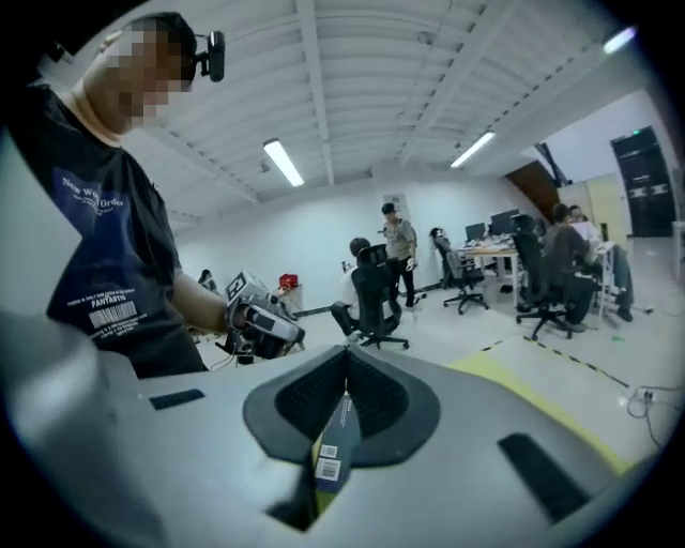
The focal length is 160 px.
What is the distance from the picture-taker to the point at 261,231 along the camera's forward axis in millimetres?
3397

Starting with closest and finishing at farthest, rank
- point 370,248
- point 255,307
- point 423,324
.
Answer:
point 255,307 → point 370,248 → point 423,324

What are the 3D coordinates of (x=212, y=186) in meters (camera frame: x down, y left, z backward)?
(-1.582, 2.517, -2.405)

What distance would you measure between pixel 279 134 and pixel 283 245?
2181 mm

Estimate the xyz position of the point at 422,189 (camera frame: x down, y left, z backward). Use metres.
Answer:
(-1.769, -1.770, -3.201)

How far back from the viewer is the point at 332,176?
2951 millimetres

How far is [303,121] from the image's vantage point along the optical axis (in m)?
1.624

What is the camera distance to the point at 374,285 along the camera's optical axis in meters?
1.366

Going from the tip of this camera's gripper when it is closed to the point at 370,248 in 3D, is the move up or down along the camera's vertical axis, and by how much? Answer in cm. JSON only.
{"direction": "up", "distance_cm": 21.9}

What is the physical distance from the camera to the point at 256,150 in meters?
1.919

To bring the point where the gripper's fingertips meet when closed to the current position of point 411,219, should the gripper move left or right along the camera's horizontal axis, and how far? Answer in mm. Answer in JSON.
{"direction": "right", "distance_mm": 1460}

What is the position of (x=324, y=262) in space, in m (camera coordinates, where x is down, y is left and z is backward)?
(-0.130, 0.393, -3.417)

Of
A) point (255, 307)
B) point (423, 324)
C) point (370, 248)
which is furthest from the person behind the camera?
point (423, 324)

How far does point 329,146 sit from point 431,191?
252.3cm

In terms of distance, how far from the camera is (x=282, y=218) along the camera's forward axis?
11.119 ft

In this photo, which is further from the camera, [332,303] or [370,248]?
[332,303]

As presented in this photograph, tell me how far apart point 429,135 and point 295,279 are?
3866 mm

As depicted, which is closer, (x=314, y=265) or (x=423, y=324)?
(x=423, y=324)

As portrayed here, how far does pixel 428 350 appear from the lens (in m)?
1.475

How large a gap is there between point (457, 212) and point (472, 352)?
10.777 ft

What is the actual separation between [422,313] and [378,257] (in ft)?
5.237

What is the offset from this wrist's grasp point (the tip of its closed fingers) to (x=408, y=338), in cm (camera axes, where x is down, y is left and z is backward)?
(79.9, -79.8, -169.0)

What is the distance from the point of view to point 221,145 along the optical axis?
153.4 centimetres

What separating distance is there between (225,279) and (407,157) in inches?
190.18

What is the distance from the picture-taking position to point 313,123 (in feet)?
5.574

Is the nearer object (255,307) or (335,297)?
(255,307)

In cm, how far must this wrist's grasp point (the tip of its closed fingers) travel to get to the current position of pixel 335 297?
338.8
